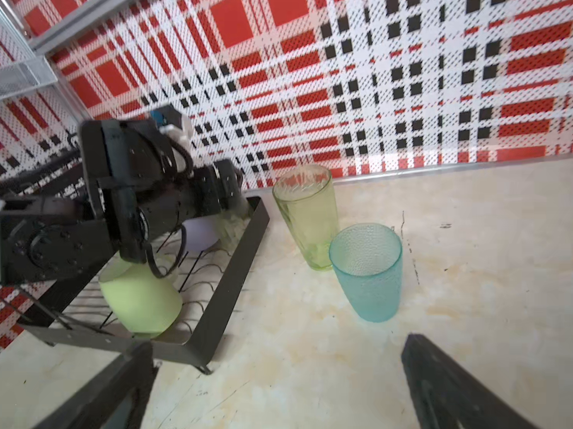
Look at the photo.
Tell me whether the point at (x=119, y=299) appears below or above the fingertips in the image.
Above
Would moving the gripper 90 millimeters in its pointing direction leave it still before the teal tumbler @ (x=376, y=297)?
Yes
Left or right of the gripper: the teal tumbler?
Right
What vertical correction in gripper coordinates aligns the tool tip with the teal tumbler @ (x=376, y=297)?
116 millimeters down
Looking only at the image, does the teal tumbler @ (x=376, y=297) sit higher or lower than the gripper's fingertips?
Higher
